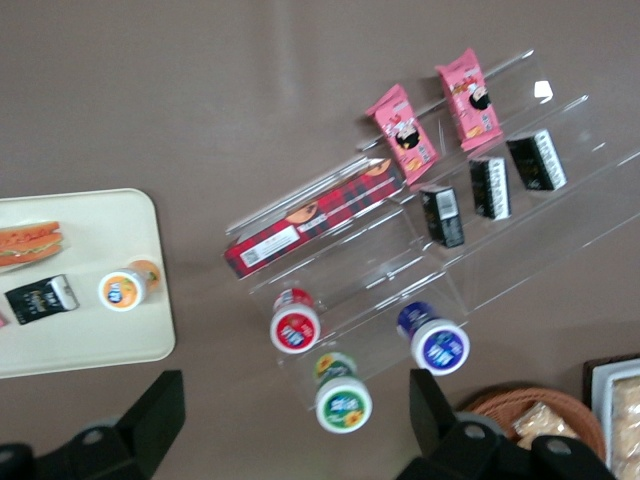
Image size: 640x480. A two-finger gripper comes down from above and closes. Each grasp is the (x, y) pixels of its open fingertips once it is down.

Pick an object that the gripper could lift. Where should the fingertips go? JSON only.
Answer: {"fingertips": [[305, 402], [375, 384]]}

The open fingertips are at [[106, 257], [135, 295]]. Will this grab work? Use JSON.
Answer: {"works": false, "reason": "finger_hits_object"}

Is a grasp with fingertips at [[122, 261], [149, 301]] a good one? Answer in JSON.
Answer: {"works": true}

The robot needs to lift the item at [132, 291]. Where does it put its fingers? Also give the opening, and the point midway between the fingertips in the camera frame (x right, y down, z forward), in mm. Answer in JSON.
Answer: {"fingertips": [[112, 263], [146, 306]], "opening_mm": 75, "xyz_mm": [-268, 62, 528]}

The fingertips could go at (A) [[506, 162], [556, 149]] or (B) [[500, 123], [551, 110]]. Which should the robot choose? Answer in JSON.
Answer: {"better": "A", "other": "misses"}

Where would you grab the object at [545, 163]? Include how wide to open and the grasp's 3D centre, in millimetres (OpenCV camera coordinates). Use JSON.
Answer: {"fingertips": [[539, 128], [539, 199]], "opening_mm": 90, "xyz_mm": [275, -98, 489]}

